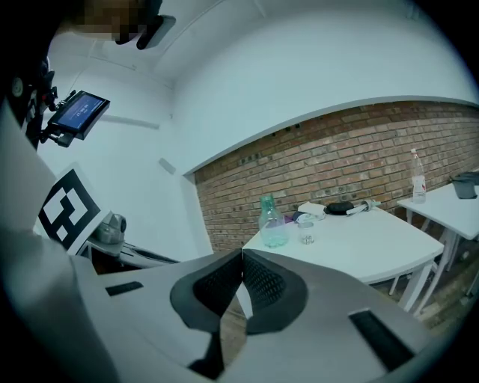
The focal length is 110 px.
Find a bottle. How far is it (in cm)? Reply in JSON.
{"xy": [272, 220], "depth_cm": 47.5}
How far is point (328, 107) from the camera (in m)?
0.484
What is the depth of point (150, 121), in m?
1.056
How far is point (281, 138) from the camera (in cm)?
79.0
